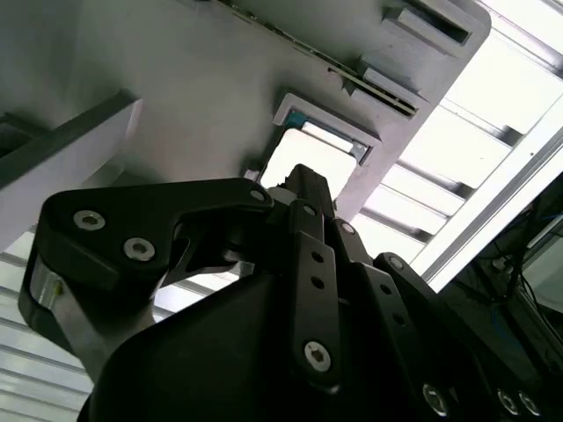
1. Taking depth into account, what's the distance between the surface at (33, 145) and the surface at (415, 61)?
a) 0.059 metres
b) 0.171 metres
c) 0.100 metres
b) 0.171 metres
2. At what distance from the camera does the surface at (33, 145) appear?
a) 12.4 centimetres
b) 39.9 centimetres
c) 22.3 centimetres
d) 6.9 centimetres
a) 12.4 centimetres
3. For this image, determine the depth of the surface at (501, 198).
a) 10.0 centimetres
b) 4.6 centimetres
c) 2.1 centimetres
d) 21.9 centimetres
d) 21.9 centimetres
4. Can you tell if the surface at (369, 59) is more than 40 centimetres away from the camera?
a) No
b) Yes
a) No
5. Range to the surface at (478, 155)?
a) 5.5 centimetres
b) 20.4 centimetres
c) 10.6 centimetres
b) 20.4 centimetres
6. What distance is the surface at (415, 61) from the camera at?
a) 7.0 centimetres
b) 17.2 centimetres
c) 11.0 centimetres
b) 17.2 centimetres
